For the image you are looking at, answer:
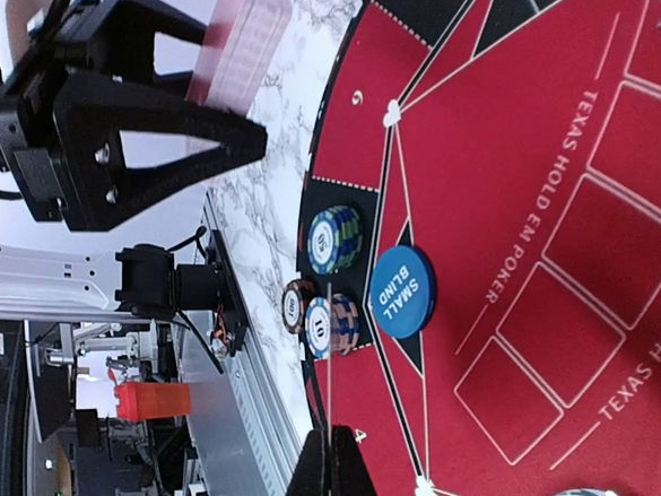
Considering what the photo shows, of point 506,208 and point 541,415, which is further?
point 506,208

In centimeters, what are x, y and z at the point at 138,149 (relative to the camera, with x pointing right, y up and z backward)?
(-32.0, 16.4, -58.4)

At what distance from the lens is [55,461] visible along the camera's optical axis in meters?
3.819

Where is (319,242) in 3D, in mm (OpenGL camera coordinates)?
(-7, 4, -250)

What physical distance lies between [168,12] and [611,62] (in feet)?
0.631

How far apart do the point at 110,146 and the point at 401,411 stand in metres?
0.187

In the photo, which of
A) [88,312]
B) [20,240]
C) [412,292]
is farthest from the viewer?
[88,312]

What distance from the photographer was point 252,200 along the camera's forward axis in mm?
433

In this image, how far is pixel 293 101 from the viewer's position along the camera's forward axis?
35.0cm

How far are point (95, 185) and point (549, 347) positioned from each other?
0.585 ft

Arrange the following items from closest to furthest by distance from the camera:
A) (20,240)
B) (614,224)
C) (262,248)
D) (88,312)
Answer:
(614,224) < (262,248) < (20,240) < (88,312)

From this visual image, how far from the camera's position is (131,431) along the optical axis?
2564 mm

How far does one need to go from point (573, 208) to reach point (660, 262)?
0.127 ft

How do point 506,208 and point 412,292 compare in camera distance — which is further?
point 412,292

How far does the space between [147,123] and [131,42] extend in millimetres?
82

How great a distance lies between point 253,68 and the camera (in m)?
0.121

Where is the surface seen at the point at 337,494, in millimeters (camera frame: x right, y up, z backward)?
(1, -47, -65)

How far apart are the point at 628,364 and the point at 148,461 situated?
11.021 feet

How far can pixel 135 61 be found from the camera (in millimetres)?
167

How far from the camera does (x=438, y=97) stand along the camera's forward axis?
183 millimetres

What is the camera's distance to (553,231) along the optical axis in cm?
12.9

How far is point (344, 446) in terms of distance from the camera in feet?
0.264
